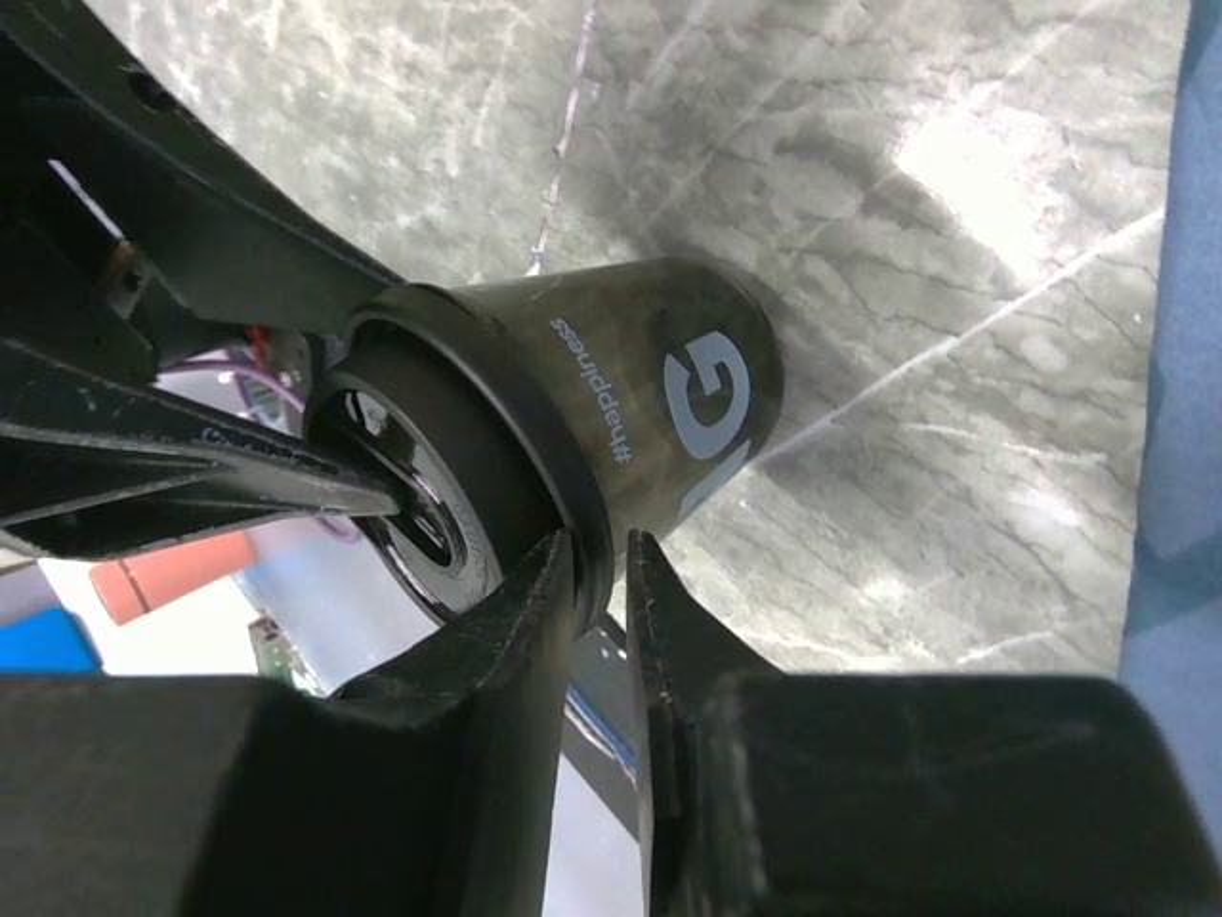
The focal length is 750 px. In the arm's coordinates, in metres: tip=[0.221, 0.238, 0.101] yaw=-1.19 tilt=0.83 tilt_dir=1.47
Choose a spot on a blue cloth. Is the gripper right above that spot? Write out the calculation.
Blue cloth: pixel (1173, 631)
Spot straight below the gripper: (607, 542)
Gap right in the picture ≈ 0.088 m
Gap up in the picture ≈ -0.017 m
Picture right, in the arm's axes = (cos(yaw), sin(yaw)) = (cos(-1.19), sin(-1.19)) = (0.372, -0.928)
Picture up, in the arm's axes = (-sin(yaw), cos(yaw)) = (0.928, 0.372)
Move = gap right × picture right + gap up × picture up = 0.088 × (0.372, -0.928) + (-0.017) × (0.928, 0.372) = (0.017, -0.088) m
New position = tip + move = (0.221, 0.238) + (0.017, -0.088) = (0.238, 0.150) m
Length of the move = √(0.017² + (-0.088)²) = 0.090 m
Lined up (within 0.02 m)? 0.090 ≥ 0.02, so no
